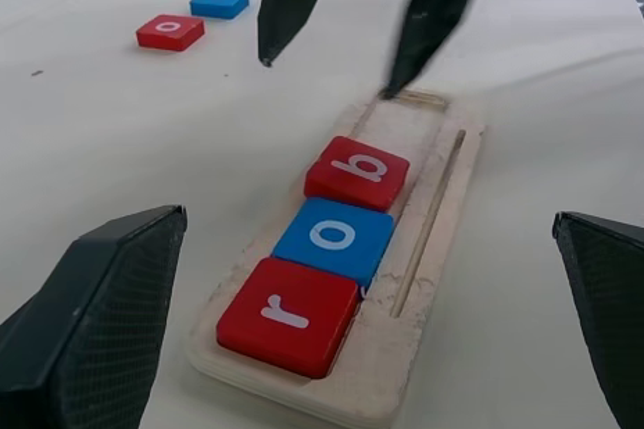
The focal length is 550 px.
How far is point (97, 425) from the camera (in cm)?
6.5
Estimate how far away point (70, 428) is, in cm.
5.9
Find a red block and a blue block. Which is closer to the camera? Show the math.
Red block: pixel (287, 317), depth ≈ 16.4 cm
Blue block: pixel (340, 239), depth ≈ 19.1 cm
Compare the depths: 16.4 < 19.1
Closer: red block
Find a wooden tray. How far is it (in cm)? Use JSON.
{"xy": [418, 128], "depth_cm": 26.7}
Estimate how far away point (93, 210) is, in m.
0.222
